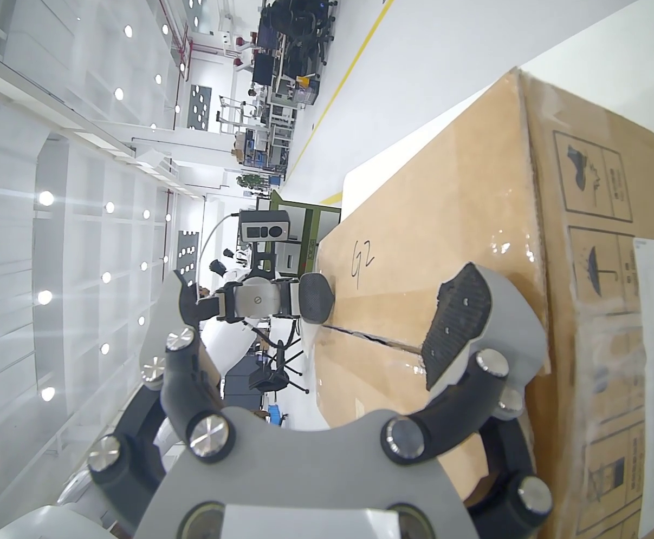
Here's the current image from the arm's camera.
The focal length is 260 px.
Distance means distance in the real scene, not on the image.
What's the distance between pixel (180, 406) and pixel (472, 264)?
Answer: 9.6 centimetres
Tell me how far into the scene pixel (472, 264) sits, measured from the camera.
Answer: 8.7 centimetres
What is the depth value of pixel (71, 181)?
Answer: 374.8 centimetres
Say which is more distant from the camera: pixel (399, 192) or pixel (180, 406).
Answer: pixel (399, 192)
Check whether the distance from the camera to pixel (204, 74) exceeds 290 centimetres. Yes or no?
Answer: yes
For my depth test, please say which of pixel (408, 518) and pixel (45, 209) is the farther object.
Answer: pixel (45, 209)
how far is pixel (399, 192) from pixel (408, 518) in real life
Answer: 16.2 centimetres
